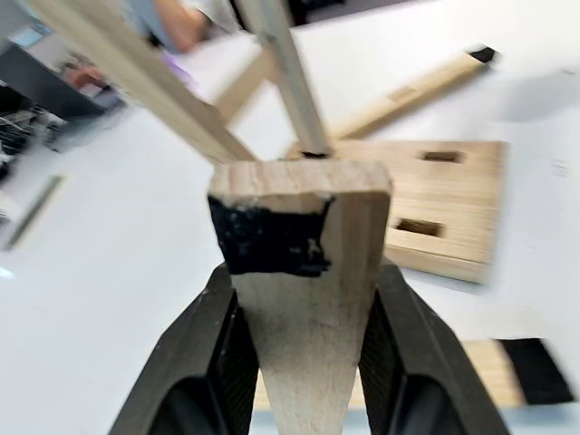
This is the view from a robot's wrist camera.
The difference in camera distance, the point at column 230, row 101 minus the point at column 345, row 386, is 13.3 centimeters.
distance from the point at column 230, row 101 to the point at column 345, row 386 is roughly 21.0 centimeters
From where the picture was taken, the point at column 384, row 178 is about 4.9 centimeters away.
